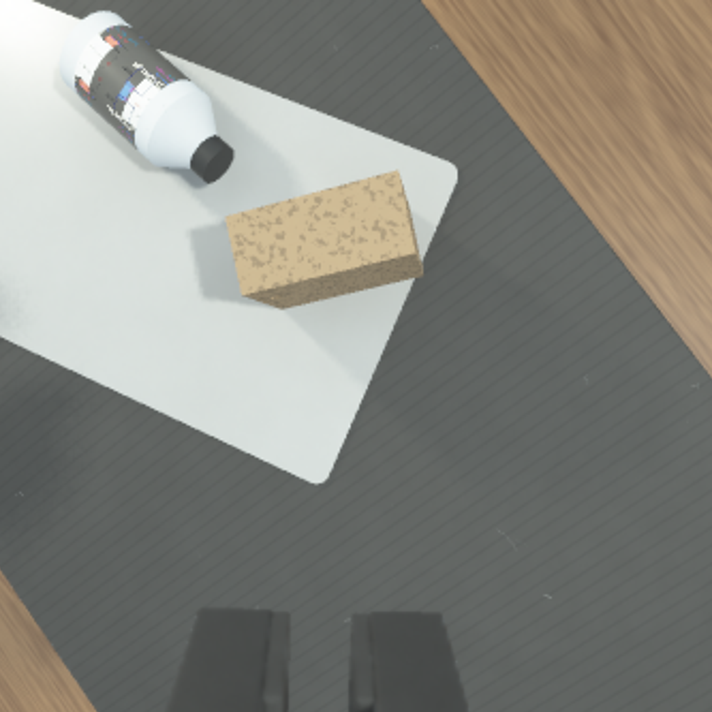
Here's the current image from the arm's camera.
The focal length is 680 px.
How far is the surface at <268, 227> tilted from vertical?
90°
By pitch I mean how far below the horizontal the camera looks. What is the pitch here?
81°
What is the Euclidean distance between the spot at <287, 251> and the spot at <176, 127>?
0.13 m
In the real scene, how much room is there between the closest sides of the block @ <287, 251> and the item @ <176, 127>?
0.05 m
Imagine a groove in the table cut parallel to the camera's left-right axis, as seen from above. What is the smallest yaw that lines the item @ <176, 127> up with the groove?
42°
